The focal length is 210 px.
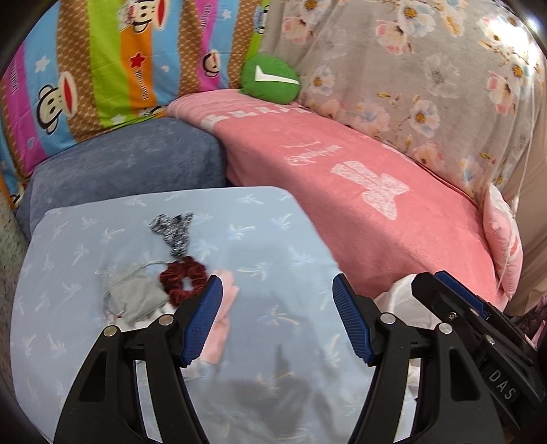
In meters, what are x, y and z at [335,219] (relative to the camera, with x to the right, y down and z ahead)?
(0.138, -0.009, 0.496)

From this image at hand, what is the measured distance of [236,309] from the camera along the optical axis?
273 mm

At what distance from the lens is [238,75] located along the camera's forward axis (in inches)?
37.93

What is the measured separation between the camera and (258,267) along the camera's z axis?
335 millimetres

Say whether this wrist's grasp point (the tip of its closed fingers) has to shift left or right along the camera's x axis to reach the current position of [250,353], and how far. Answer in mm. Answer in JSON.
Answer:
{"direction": "left", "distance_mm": 35}

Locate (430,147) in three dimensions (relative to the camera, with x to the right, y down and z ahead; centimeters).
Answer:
(72.6, -36.1, 75.6)

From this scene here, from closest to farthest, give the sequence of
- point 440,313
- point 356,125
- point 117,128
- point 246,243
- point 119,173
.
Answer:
point 440,313, point 246,243, point 119,173, point 117,128, point 356,125

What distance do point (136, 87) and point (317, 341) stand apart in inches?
39.25

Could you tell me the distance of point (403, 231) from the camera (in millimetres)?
432

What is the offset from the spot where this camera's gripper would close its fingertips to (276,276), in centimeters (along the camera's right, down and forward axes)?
(-0.2, 5.0, 20.0)

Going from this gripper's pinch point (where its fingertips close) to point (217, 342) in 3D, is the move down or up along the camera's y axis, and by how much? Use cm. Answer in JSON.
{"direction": "down", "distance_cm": 11.8}

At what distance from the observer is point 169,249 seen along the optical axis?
1.031 ft

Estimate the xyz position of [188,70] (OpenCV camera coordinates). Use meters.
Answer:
(-0.409, -0.696, 0.701)

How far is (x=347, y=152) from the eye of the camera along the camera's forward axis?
2.269 feet

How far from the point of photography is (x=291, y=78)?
1011 mm

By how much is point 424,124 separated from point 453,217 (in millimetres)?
469

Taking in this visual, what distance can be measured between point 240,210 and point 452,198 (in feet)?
2.832

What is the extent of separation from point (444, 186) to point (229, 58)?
1237mm

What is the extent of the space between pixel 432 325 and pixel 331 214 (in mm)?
395

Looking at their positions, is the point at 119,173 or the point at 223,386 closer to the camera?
the point at 223,386

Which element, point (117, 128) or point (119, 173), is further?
point (117, 128)

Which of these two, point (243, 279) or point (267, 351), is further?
point (243, 279)

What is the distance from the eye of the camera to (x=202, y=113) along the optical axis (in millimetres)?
713

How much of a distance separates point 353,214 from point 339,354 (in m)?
0.311

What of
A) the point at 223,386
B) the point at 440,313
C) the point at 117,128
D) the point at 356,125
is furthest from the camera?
the point at 356,125

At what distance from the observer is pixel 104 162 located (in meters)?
0.459

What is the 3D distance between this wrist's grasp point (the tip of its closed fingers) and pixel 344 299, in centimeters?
4.7
